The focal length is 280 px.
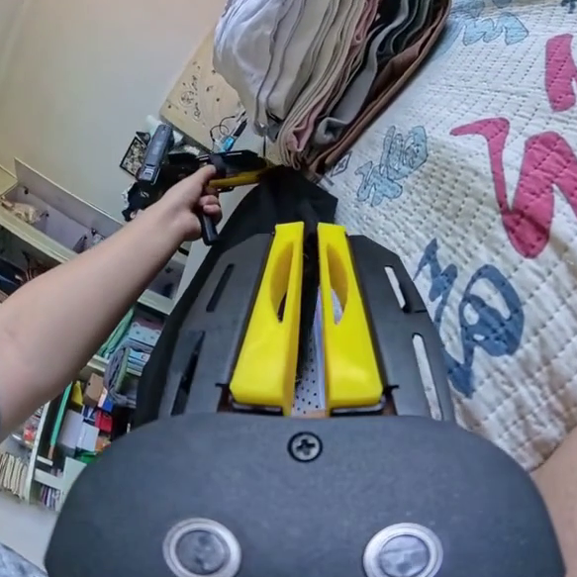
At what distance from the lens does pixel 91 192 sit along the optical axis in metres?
3.601

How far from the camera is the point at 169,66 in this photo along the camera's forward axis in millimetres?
2586

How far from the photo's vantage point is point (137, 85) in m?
2.683

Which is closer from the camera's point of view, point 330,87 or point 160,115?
point 330,87

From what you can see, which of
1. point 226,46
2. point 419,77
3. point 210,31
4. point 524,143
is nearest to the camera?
point 524,143

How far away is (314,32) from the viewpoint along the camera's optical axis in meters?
0.370

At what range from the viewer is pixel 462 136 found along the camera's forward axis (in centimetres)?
24.7

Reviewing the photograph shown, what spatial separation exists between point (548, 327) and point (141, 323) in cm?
451.7

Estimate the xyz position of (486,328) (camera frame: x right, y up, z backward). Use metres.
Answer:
(0.150, -0.037, -0.184)

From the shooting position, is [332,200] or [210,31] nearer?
[332,200]

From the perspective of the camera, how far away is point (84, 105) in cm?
272.3

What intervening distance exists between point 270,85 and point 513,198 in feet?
1.649

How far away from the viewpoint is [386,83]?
41.1 cm

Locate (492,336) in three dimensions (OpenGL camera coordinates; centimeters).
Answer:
(15.1, -4.2, -17.8)

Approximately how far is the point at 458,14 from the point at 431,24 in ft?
0.215

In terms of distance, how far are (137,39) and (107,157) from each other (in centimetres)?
169.5

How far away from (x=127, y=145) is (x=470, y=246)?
169.55 inches

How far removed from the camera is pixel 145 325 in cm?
399.1

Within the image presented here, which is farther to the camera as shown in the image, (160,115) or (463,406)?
(160,115)

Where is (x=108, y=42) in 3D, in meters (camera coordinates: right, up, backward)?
(-2.410, 2.908, -2.212)

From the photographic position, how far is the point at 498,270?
0.611ft

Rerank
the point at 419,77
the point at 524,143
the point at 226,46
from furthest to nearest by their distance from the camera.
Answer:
the point at 226,46
the point at 419,77
the point at 524,143

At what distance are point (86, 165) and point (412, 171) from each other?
15.255 feet
